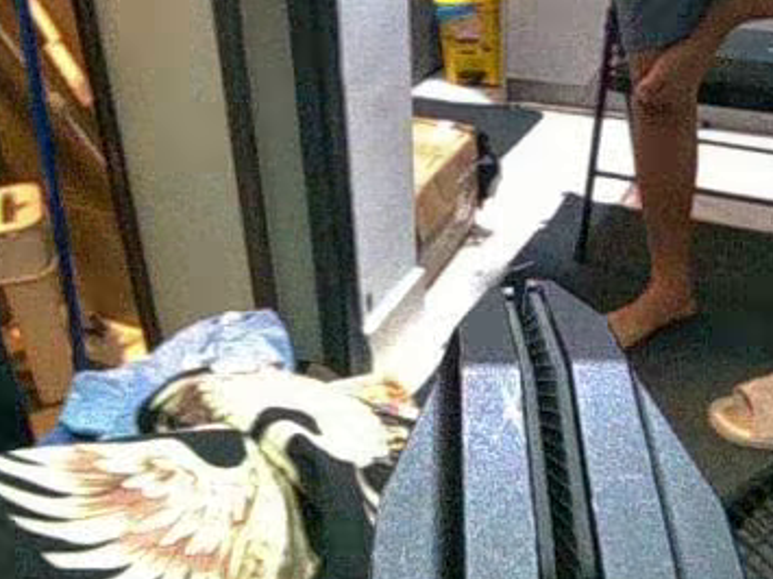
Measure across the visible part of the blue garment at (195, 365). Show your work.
Physical size ≈ 13.3 cm
Opposite edges: (58, 423), (283, 329)
Size in pixels = √((283 − 58)² + (423 − 329)²) = 244 px
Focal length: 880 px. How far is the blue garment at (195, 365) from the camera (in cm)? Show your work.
Depth = focal length × physical size ÷ size in pixels = 880 × 13.3 ÷ 244 = 48.0 cm
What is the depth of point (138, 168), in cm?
115.3
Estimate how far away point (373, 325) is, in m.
1.305
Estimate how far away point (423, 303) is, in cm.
144.6
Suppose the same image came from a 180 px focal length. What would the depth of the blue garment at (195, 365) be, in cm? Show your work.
Depth = focal length × physical size ÷ size in pixels = 180 × 13.3 ÷ 244 = 9.8 cm
